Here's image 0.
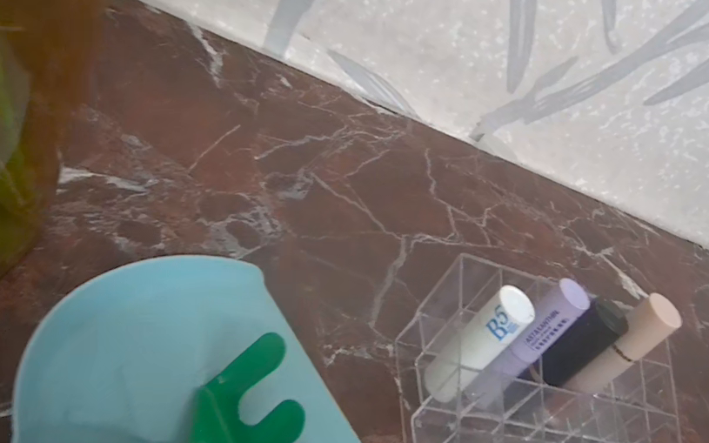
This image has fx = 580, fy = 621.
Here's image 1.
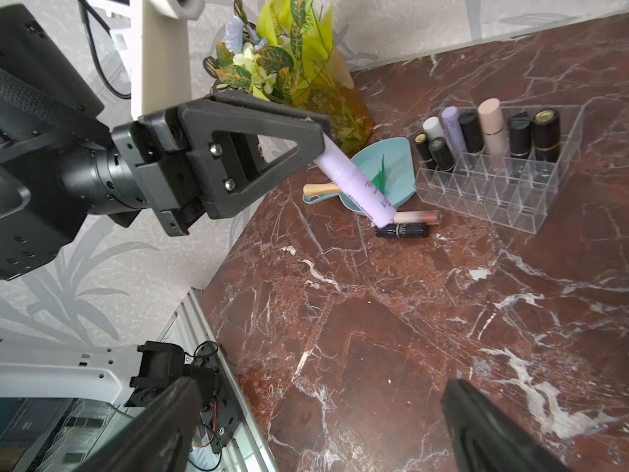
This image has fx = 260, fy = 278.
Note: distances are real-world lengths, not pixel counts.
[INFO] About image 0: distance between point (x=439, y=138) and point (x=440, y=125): 5.9cm
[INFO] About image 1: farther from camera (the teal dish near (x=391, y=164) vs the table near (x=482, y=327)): the teal dish
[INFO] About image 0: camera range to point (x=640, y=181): 60.4cm
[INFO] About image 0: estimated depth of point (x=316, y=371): 29.6cm
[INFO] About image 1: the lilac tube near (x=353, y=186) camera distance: 17.1cm
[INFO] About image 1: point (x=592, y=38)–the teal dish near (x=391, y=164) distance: 28.8cm
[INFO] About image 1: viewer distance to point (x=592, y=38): 34.3cm
